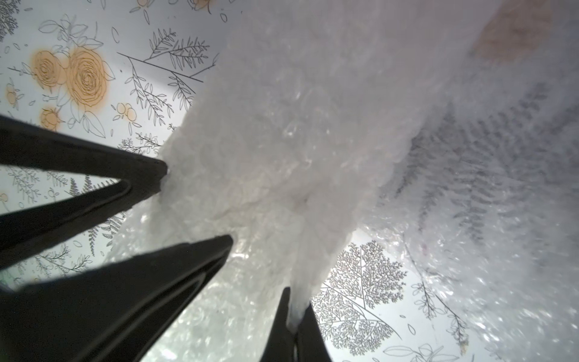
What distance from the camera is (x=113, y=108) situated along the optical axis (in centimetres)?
16.4

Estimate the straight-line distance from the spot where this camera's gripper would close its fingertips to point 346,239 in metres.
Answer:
0.06

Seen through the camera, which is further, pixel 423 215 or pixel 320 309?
pixel 320 309

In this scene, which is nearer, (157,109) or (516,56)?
(516,56)

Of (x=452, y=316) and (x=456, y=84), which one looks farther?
(x=452, y=316)

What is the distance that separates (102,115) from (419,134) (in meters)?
0.24

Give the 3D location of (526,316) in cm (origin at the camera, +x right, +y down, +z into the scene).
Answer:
(15.0, 8.0, 12.9)

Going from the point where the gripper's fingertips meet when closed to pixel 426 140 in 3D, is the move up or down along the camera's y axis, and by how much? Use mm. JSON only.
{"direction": "up", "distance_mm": 75}

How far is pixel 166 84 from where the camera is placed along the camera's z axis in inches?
5.97

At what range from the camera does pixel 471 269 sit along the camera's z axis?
0.431 feet

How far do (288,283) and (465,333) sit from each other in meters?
0.13

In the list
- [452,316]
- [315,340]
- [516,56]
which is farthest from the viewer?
[452,316]

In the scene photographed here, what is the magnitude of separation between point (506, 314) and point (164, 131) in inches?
10.54

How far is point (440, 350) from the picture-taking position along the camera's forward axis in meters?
0.14

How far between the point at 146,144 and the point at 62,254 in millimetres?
152

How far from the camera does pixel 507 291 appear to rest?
0.423ft

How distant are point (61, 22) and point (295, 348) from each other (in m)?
0.27

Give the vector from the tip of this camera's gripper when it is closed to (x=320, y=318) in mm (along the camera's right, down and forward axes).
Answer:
(22, 48, 64)

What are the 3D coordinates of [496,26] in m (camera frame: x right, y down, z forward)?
(0.111, -0.079, 0.110)

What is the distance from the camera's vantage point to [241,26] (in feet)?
0.44

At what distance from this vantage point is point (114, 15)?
151mm

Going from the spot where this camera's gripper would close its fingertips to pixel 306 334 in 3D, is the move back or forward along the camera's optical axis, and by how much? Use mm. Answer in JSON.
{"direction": "back", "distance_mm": 27}

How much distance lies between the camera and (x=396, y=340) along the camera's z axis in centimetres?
15.0

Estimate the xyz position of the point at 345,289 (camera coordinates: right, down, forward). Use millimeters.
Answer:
(40, 75, 151)

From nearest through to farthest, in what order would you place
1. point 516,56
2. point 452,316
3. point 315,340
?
1. point 315,340
2. point 516,56
3. point 452,316

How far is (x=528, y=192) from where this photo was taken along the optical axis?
118 millimetres

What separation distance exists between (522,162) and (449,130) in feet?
0.14
